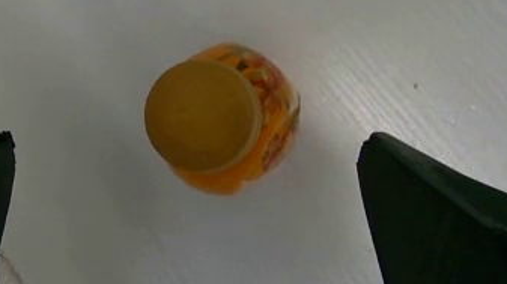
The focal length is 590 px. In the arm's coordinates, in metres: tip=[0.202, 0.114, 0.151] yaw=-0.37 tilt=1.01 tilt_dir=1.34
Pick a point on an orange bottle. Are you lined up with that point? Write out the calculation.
Orange bottle: at (223, 108)
Going straight down, the gripper lands at: (218, 148)
Offset right in the picture ≈ 0.001 m
Offset up in the picture ≈ 0.013 m
Picture right, in the arm's axes = (cos(yaw), sin(yaw)) = (cos(-0.37), sin(-0.37)) = (0.932, -0.362)
Picture up, in the arm's axes = (-sin(yaw), cos(yaw)) = (0.362, 0.932)
Move = offset right · picture right + offset up · picture up = 0.001 · (0.932, -0.362) + 0.013 · (0.362, 0.932) = (0.006, 0.012) m
Target = tip + move = (0.202, 0.114) + (0.006, 0.012) = (0.208, 0.126) m
Length of the move = √(0.006² + 0.012²) = 0.013 m
Lined up (within 0.02 m)? 0.013 < 0.02, so yes
